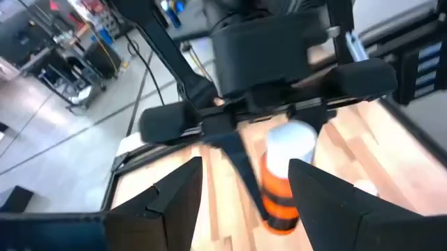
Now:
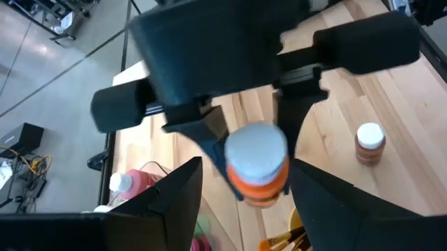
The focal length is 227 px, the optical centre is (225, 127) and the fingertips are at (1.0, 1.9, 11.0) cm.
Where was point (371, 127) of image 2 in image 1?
[363, 184]
